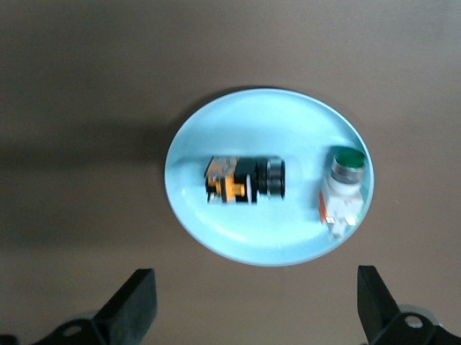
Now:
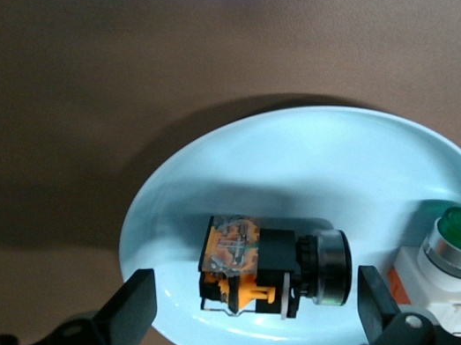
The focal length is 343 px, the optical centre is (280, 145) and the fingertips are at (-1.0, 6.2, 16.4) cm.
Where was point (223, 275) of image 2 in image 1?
[217, 179]
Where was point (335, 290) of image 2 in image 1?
[275, 189]
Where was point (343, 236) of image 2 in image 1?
[282, 161]
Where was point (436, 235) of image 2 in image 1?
[335, 162]
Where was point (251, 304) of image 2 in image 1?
[233, 199]
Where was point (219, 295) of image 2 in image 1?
[216, 193]
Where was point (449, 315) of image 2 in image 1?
[342, 206]
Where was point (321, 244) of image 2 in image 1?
[269, 165]
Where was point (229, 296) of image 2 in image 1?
[221, 192]
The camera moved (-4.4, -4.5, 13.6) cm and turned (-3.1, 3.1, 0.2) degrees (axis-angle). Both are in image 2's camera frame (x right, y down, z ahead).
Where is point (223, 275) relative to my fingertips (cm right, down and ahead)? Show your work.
In image 1: (217, 179)
Lens distortion: small
Without the rotation = (217, 179) rotated by (3.1, -3.1, -0.2) degrees = (198, 161)
Shift in y = 161 - 275 = -114 px
Pixels from centre = 161 - 145 = 16 px
Depth = (focal length × move down - pixels from centre × move ahead) / shift = (343 × (-4.5) - 16 × 13.6) / (-114) = (-1543.5 - 217.6) / (-114) = -1761.1 / (-114) = 15.4 cm
Right of the camera = (x - centre x) × depth / focal length = (223 - 280) × 15.4 / 343 = -2.6 cm
Down from the camera = (y - centre y) × depth / focal length = (275 - 145) × 15.4 / 343 = 5.8 cm
Offset = (right, down, depth) - fingertips = (-2.6, 5.8, 15.4) - (-1.0, 6.2, 16.4) = (-1.6, -0.4, -1.0) cm
Would the fingertips close on that exact spot? yes
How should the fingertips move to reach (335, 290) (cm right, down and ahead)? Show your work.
In image 1: (275, 189)
Lens distortion: small
Without the rotation = (275, 189) rotated by (3.1, -3.1, -0.2) degrees = (257, 170)
Shift in y = 170 - 290 = -120 px
Pixels from centre = 170 - 145 = 25 px
Depth = (focal length × move down - pixels from centre × move ahead) / shift = (343 × (-4.5) - 25 × 13.6) / (-120) = (-1543.5 - 340) / (-120) = -1883.5 / (-120) = 15.7 cm
Right of the camera = (x - centre x) × depth / focal length = (335 - 280) × 15.7 / 343 = 2.5 cm
Down from the camera = (y - centre y) × depth / focal length = (290 - 145) × 15.7 / 343 = 6.6 cm
Offset = (right, down, depth) - fingertips = (2.5, 6.6, 15.7) - (-1.0, 6.2, 16.4) = (3.5, 0.4, -0.7) cm
Would the fingertips close on that exact spot? maybe
